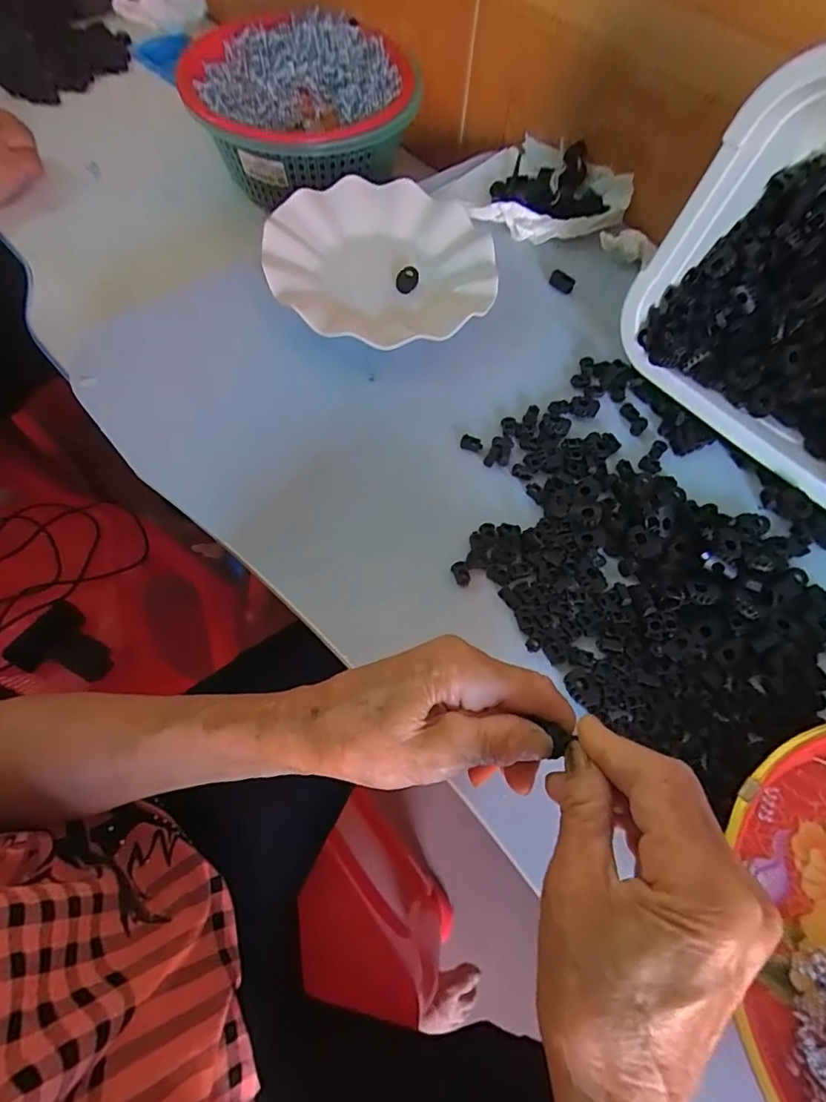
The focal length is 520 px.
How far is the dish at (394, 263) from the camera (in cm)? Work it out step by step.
Edge pixels: (260, 261), (495, 261)
True span ≈ 19.0 cm
Span in the image = 495 − 260 = 235 px
Depth = focal length × true span ÷ span in the image = 520 × 19.0 ÷ 235 = 42.0 cm
